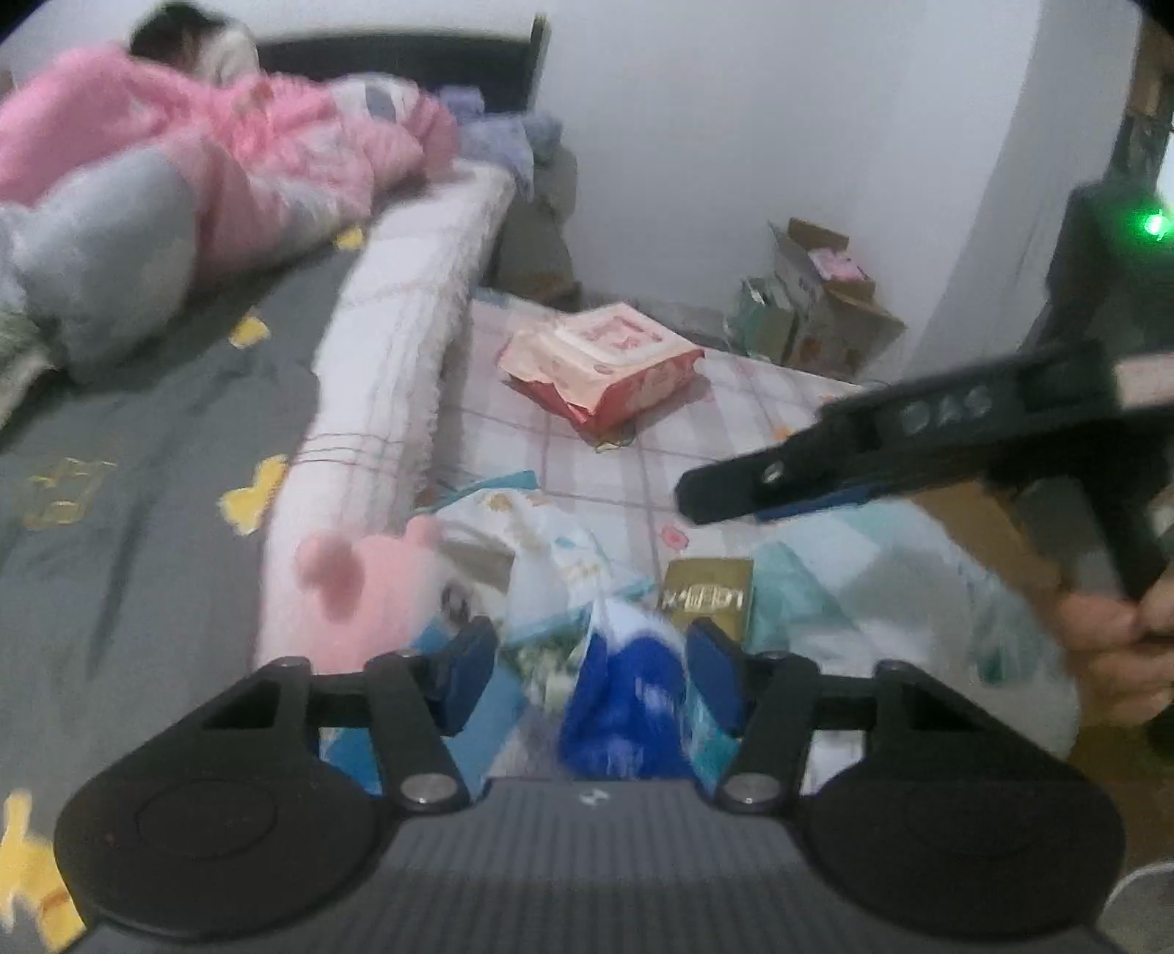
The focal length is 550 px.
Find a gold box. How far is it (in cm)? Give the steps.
Position in the image: (707, 590)
Opposite edges: (660, 592), (748, 601)
Apparent span = sqrt((748 - 660)^2 + (601 - 592)^2) = 88 px
True span: about 5.1 cm
Depth = focal length * true span / apparent span = 550 * 5.1 / 88 = 31.9 cm
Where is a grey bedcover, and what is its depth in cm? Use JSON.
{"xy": [147, 441], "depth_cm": 27.7}
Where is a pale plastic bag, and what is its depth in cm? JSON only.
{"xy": [902, 579], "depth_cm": 25.1}
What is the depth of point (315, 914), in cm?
3.6
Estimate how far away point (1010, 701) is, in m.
0.20
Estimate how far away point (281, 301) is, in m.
0.44
